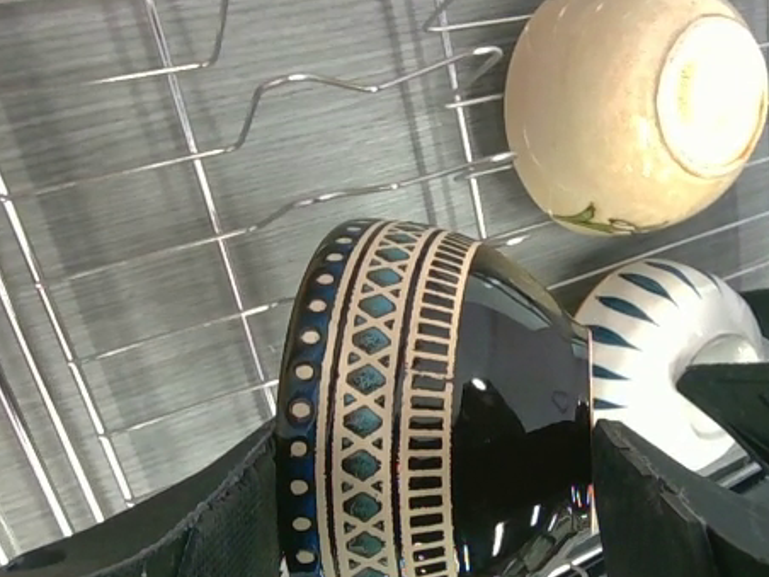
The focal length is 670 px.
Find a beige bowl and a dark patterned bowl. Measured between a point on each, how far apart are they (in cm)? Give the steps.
Beige bowl: at (638, 85), depth ~ 24.5 cm
Dark patterned bowl: at (434, 416), depth ~ 12.0 cm
Gap in the image plane ~ 12.9 cm
Depth gap = 24.5 - 12.0 = 12.5 cm
Straight-line distance = sqrt(gap in the image plane**2 + depth gap**2) = sqrt(12.9**2 + 12.5**2) = 18.0 cm
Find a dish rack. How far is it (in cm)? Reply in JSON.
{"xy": [159, 118], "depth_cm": 25.4}
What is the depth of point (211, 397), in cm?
28.6
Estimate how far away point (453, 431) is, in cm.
12.1
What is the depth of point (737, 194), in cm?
40.0
